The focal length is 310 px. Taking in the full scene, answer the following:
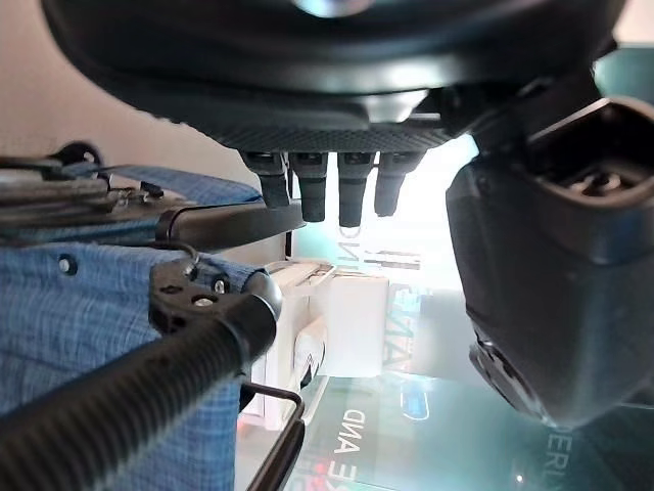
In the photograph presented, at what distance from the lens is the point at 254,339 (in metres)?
0.15

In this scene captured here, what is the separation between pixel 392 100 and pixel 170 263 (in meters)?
0.17

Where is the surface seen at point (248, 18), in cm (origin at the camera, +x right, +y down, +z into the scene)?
(-1.2, -3.1, 4.1)

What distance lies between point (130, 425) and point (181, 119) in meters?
0.09

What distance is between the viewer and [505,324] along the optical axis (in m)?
0.07

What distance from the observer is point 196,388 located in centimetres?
11.9

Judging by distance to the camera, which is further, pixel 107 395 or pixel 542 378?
pixel 107 395

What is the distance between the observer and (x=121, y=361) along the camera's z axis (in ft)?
0.36

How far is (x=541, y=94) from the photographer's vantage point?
49 mm

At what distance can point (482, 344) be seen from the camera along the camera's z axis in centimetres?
8.1

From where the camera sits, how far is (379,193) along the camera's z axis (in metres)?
0.15

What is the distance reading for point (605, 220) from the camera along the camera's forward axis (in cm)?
4.5

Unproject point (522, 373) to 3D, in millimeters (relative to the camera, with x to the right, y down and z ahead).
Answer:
(42, 27, 72)

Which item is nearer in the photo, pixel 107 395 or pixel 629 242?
pixel 629 242

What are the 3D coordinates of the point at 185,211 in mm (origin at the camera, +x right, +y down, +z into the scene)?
(-150, -43, 298)

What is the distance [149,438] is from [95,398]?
0.02 meters

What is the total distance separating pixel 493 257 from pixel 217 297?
0.436ft

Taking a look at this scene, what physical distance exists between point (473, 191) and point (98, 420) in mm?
117

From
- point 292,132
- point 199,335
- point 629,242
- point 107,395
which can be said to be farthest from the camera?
point 199,335

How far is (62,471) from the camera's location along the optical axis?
76 mm

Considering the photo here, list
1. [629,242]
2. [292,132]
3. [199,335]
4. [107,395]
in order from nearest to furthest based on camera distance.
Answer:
1. [629,242]
2. [292,132]
3. [107,395]
4. [199,335]

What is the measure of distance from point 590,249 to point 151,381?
0.421 feet
